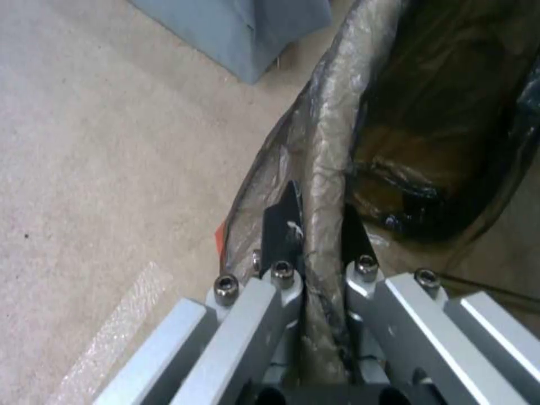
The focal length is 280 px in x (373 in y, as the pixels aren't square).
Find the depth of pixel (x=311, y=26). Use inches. 18.2 in.
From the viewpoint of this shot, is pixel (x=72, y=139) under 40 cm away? No.
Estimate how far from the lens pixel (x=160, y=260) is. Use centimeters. 44.4 cm.
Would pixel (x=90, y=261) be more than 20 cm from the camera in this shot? Yes.
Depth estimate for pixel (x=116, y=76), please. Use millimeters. 595 mm.
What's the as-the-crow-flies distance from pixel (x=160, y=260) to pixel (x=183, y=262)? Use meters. 0.037 m.
